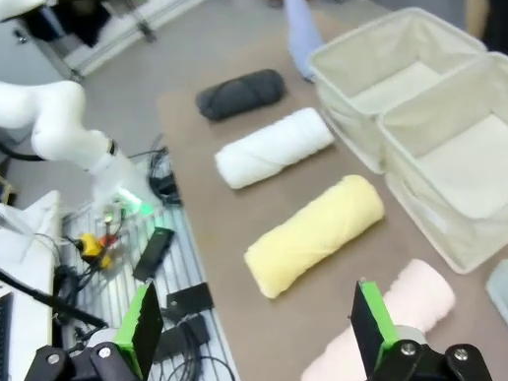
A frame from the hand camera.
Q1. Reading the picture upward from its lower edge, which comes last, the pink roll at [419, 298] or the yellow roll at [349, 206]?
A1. the yellow roll

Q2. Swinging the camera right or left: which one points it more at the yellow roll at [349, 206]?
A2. right

